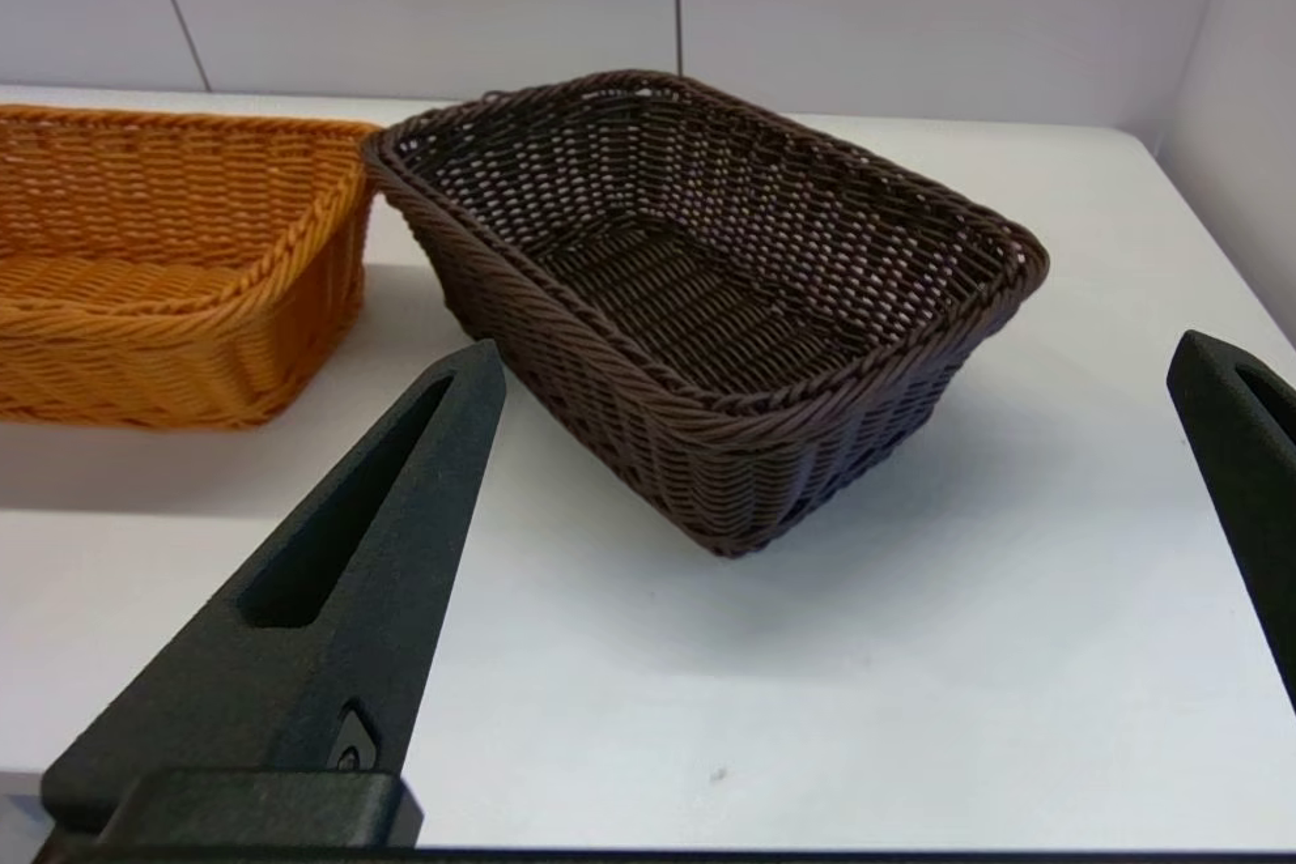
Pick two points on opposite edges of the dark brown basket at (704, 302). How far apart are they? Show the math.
Actual span ≈ 18.6 cm
Edge pixels: (543, 406), (785, 117)
Apparent span = sqrt((785 - 543)^2 + (406 - 117)^2) = 377 px
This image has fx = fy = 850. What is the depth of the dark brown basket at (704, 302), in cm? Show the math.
Depth = focal length * actual span / apparent span = 850 * 18.6 / 377 = 41.9 cm
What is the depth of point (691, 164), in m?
0.48
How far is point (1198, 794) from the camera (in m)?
0.26
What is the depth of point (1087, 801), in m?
0.26
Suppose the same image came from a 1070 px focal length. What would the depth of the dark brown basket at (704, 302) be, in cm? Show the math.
Depth = focal length * actual span / apparent span = 1070 * 18.6 / 377 = 52.8 cm
